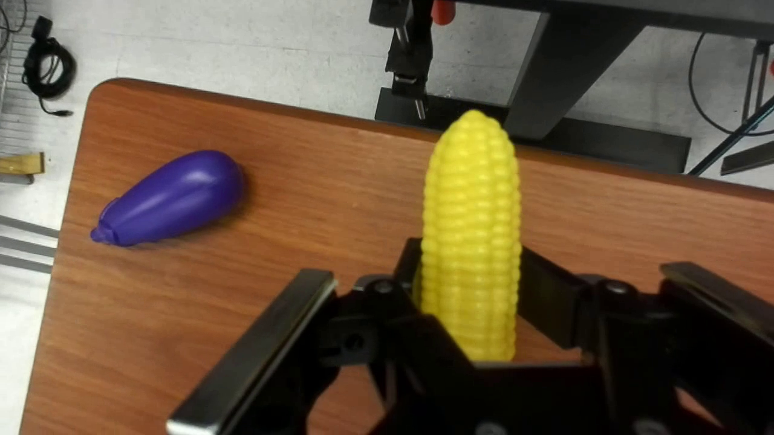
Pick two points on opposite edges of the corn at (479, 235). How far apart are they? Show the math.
Physical size ≈ 3.3 cm
Endpoints: (422, 232), (520, 238)
Apparent size = √((520 - 422)² + (238 - 232)²) = 98 px
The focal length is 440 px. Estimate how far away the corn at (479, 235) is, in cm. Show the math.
Distance from the camera = focal length · physical size / apparent size = 440 · 3.3 / 98 = 14.8 cm
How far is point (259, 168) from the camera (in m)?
0.230
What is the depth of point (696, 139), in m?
0.875
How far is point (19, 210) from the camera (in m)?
1.203
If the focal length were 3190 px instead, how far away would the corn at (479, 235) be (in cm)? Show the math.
Distance from the camera = focal length · physical size / apparent size = 3190 · 3.3 / 98 = 107.4 cm
